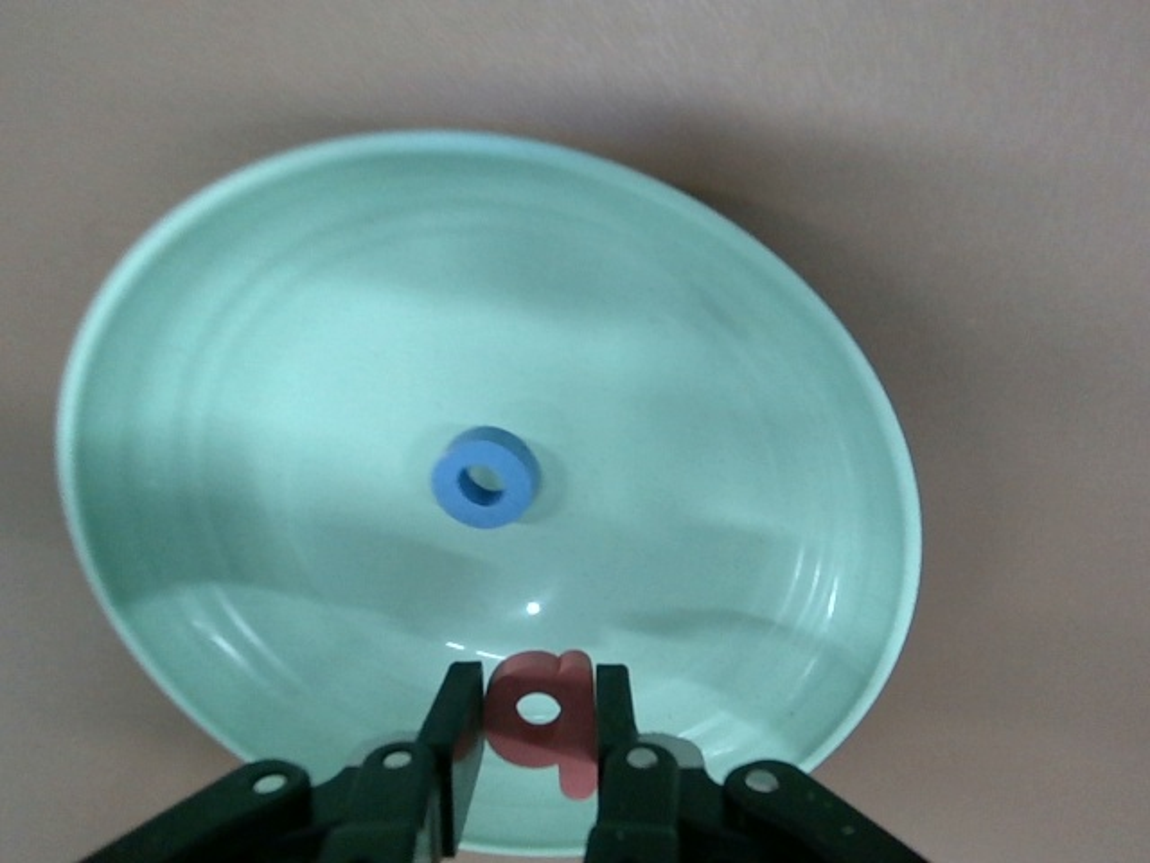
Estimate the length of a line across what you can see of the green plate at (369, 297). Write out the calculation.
Physical size ≈ 18.1 cm
Edge pixels: (60, 459), (906, 451)
Size in pixels = √((906 - 60)² + (459 - 451)²) = 846 px
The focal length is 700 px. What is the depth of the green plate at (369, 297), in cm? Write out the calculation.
Distance = focal length · physical size / size in pixels = 700 · 18.1 / 846 = 15.0 cm
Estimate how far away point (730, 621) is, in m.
0.182
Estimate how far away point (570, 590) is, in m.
0.184
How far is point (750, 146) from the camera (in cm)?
14.0
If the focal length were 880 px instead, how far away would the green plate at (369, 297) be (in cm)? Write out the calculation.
Distance = focal length · physical size / size in pixels = 880 · 18.1 / 846 = 18.8 cm
